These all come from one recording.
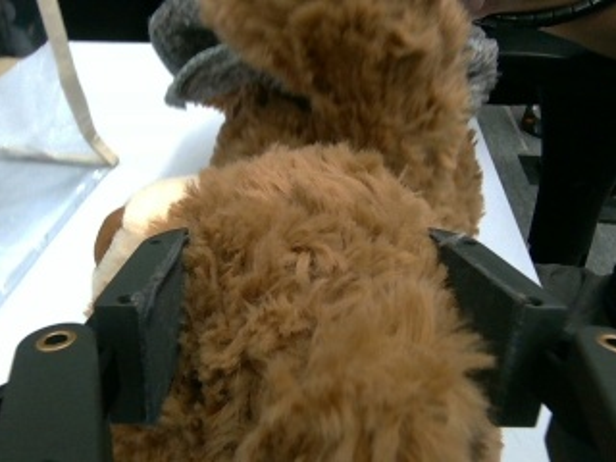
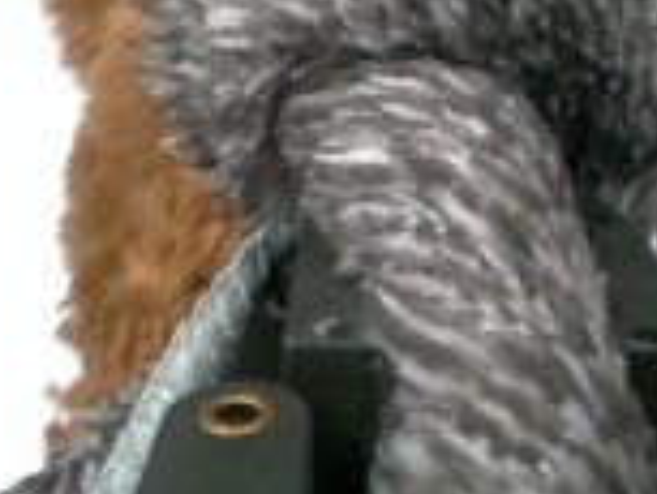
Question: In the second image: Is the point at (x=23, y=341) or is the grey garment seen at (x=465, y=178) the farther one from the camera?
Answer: the point at (x=23, y=341)

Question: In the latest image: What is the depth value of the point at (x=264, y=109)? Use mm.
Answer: 94 millimetres

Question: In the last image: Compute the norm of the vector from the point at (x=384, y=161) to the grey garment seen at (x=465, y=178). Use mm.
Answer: 8 millimetres

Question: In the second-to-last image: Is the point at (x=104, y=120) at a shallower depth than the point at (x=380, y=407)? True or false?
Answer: false

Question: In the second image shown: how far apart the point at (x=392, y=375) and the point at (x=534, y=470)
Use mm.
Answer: 14 millimetres

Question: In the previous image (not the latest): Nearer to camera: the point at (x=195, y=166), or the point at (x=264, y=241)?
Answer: the point at (x=264, y=241)

